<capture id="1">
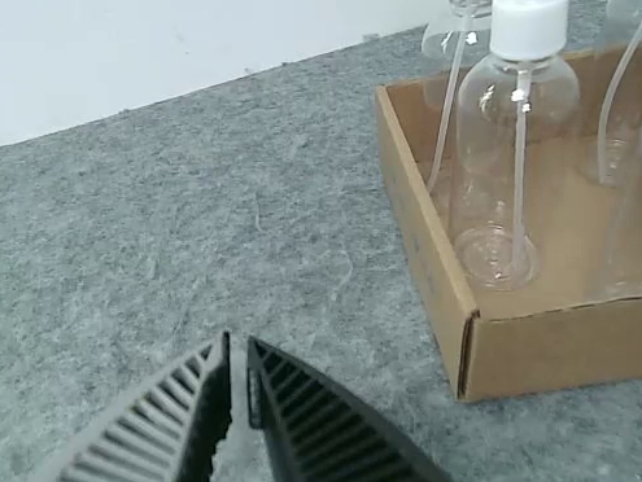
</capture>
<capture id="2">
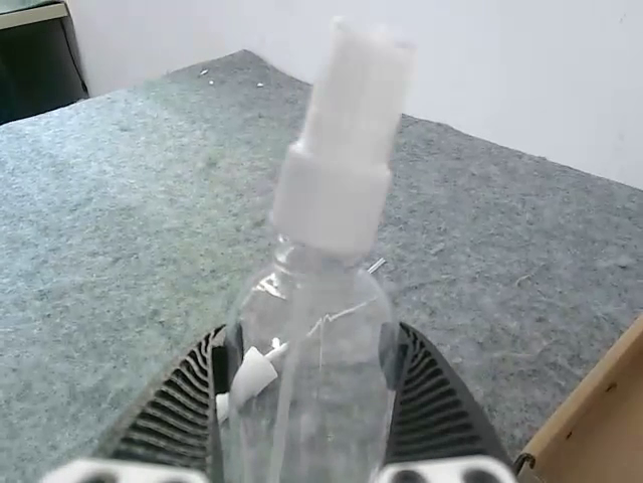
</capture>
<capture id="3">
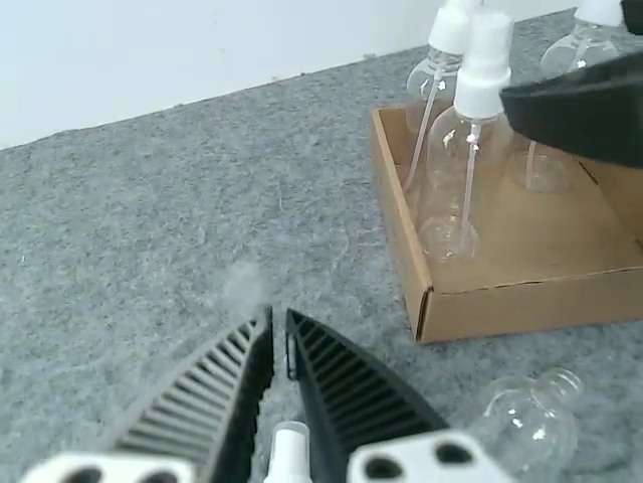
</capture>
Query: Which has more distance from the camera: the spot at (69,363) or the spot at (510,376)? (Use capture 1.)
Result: The spot at (69,363)
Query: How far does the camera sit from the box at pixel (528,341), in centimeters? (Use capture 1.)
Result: About 19.6 centimetres
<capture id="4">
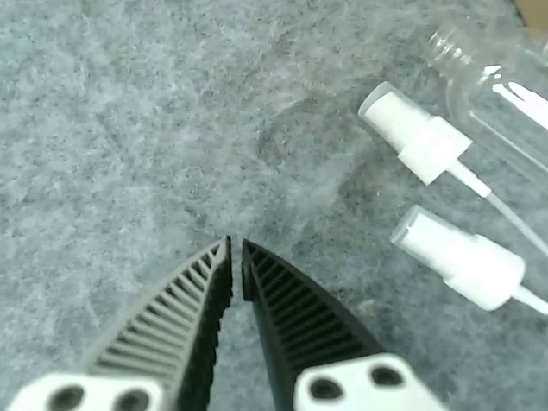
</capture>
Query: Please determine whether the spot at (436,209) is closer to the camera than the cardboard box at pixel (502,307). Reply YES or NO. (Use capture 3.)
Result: NO
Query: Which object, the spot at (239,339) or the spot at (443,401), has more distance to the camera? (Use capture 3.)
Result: The spot at (443,401)
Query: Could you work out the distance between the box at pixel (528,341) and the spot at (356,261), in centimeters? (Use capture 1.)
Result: About 10.4 centimetres
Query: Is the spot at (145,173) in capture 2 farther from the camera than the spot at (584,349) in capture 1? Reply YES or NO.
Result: YES
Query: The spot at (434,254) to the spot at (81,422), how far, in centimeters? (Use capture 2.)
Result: About 28.3 centimetres
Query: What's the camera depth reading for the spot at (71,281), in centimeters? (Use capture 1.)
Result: About 29.8 centimetres
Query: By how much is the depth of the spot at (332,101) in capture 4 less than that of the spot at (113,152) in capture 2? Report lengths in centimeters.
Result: 34.5 centimetres
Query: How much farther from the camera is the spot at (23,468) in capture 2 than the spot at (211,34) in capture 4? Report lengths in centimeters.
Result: 8.8 centimetres
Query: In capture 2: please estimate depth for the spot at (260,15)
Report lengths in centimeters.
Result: About 68.5 centimetres
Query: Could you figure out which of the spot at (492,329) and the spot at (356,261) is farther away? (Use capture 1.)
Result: The spot at (356,261)
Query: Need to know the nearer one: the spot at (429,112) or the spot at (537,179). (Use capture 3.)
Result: The spot at (429,112)
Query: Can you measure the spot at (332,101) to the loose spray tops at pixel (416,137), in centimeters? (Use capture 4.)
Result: About 3.6 centimetres
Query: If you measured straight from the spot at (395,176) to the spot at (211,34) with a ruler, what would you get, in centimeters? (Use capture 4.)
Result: About 9.5 centimetres
